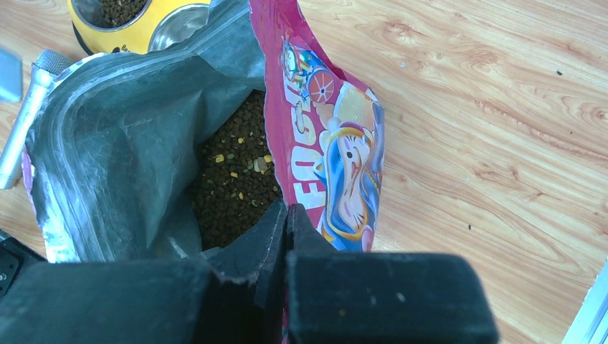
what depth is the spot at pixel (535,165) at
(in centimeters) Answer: 39.3
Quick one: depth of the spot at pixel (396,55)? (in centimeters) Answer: 42.4
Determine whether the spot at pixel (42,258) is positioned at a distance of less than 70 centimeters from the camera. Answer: yes
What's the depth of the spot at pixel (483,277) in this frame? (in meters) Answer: 0.397
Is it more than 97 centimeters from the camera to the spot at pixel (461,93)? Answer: no
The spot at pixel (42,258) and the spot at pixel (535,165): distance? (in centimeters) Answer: 74.6
